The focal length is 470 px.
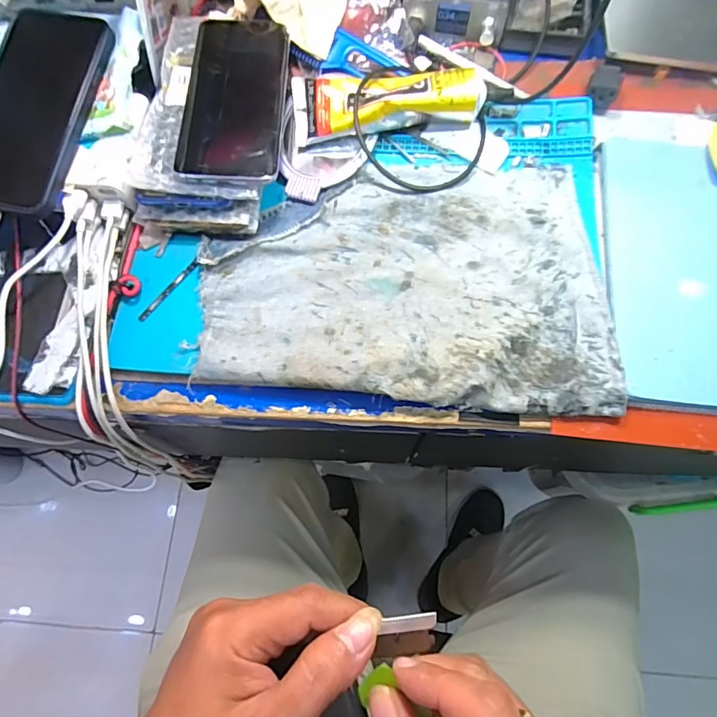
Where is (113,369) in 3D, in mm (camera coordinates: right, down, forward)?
(-171, 8, 329)

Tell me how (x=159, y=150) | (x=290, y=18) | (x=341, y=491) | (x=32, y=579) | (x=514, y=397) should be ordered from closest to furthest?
(x=514, y=397) < (x=159, y=150) < (x=290, y=18) < (x=341, y=491) < (x=32, y=579)

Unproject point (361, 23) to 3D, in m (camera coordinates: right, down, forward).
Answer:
(0.003, -0.284, 0.401)

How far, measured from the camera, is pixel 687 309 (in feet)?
1.06

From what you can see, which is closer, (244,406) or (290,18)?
(244,406)

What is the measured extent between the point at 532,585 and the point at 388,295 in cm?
36.8

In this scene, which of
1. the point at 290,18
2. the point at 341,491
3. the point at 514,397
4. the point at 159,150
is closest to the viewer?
the point at 514,397

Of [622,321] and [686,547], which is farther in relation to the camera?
[686,547]

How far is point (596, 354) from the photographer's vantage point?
0.31 meters

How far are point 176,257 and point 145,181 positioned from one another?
5.6 centimetres

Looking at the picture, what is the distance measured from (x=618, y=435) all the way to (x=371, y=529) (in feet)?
2.69

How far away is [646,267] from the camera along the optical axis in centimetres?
33.4

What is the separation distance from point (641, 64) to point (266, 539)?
0.57m

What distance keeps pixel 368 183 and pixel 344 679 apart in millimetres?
322

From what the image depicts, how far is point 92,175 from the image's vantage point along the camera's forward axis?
0.35m

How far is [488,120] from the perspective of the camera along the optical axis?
1.253 feet

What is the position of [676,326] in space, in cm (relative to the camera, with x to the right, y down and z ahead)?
(21.3, -2.1, 31.6)

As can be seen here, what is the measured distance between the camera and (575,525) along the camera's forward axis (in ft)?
1.70

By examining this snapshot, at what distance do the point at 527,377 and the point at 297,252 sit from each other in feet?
0.62

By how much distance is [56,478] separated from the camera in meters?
1.17

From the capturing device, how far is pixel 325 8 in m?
0.40

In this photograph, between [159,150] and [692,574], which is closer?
[159,150]

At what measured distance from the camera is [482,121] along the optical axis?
1.234 ft
